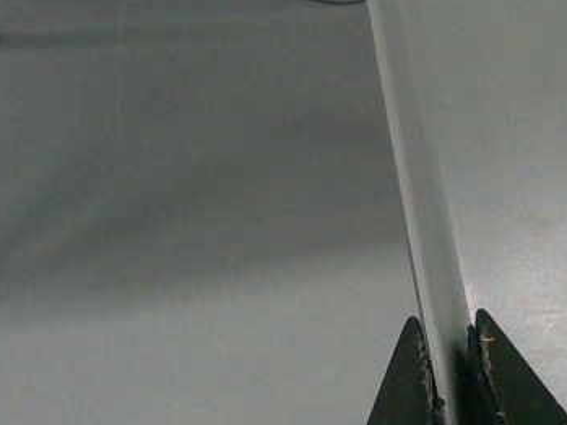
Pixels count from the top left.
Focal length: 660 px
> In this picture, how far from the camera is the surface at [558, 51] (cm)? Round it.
12
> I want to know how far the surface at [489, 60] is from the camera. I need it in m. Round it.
0.13
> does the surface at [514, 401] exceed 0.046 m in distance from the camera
yes
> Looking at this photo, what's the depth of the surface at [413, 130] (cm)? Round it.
12
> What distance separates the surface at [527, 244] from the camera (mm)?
105
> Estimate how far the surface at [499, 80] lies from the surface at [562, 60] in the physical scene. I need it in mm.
15
